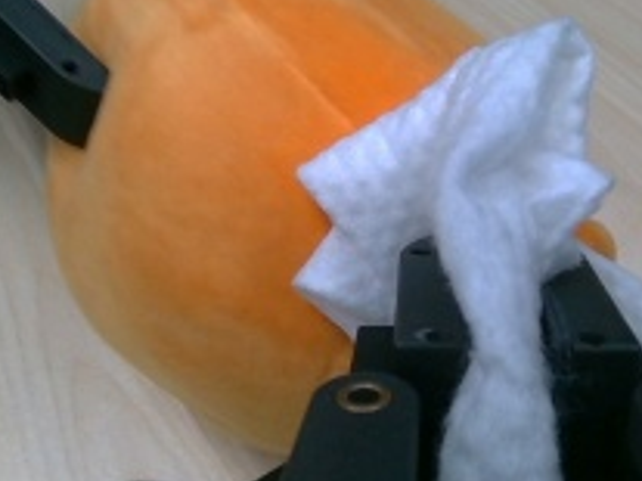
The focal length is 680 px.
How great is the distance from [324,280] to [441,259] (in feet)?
0.079

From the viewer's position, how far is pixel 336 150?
0.348 feet

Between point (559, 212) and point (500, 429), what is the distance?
0.108ft

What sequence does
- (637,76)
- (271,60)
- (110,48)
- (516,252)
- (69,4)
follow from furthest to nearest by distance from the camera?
(69,4) > (637,76) > (110,48) > (271,60) > (516,252)

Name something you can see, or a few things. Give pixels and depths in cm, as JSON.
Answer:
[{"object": "wipe", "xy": [491, 221], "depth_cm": 8.6}]

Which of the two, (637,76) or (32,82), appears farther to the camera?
(637,76)

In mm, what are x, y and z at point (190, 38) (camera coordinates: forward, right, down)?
(120, -22, -35)

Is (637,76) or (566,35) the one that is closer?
(566,35)

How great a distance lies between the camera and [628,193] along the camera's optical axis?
0.233 metres

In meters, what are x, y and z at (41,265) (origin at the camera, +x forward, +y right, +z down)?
(0.236, -0.090, 0.008)

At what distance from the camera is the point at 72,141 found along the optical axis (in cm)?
14.6

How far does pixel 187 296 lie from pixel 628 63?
245 mm

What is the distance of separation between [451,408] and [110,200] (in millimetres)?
75

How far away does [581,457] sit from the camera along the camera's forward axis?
0.074 metres

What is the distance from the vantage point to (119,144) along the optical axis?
123 millimetres

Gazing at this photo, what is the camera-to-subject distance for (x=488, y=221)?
8.5 cm

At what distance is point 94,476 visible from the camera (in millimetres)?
186

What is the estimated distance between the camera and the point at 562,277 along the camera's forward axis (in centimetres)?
8.8
